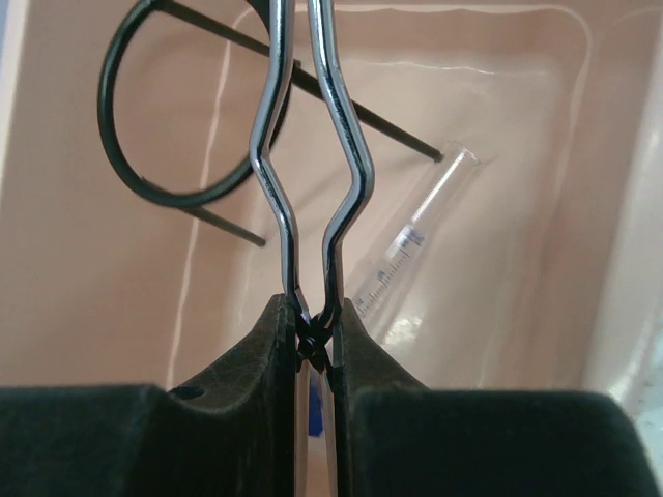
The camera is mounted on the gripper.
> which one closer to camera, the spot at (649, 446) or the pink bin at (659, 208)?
pink bin at (659, 208)
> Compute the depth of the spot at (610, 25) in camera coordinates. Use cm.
15.2
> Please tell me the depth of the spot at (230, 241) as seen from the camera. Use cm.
27.6
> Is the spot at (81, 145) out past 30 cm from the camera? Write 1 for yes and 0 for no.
0
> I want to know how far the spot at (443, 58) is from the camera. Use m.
0.235
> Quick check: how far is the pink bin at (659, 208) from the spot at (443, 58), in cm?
17.6
